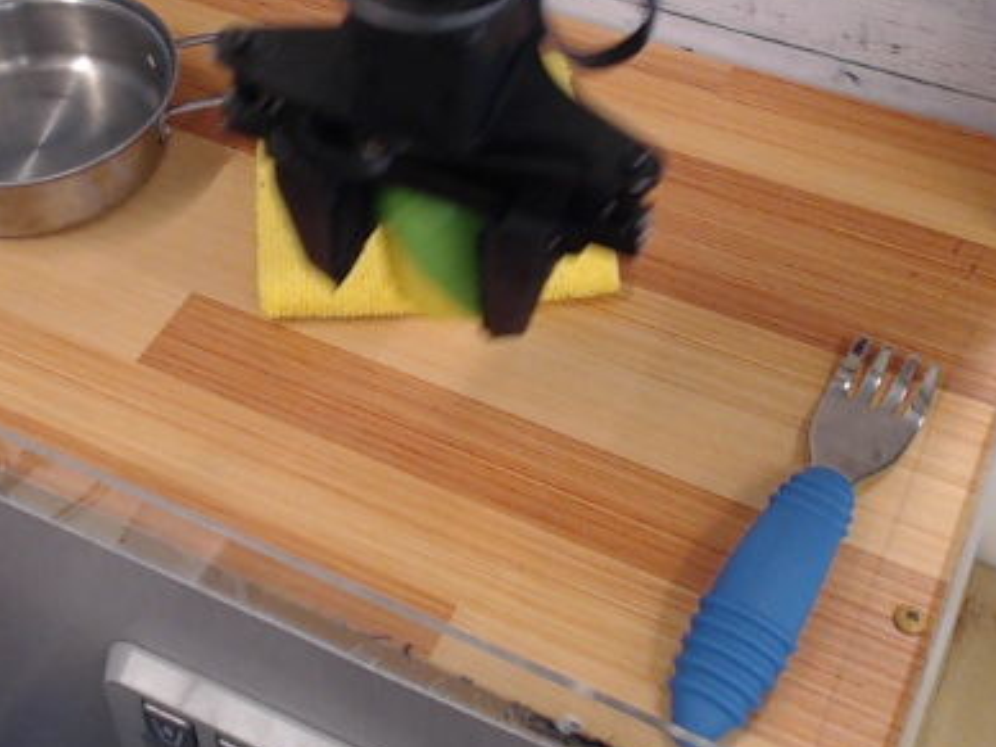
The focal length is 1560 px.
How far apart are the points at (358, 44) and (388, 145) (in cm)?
2.7
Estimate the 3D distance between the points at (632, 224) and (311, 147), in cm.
7.4
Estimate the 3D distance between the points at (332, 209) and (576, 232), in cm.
5.9
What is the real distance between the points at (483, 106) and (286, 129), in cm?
5.2
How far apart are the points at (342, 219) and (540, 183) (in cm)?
5.9
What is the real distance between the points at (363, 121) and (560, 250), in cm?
5.4
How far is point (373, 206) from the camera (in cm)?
40.0
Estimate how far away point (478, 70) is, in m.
0.314
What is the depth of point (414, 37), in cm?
31.0
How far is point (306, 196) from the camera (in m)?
0.362
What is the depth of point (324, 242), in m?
0.375
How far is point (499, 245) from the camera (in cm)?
34.6
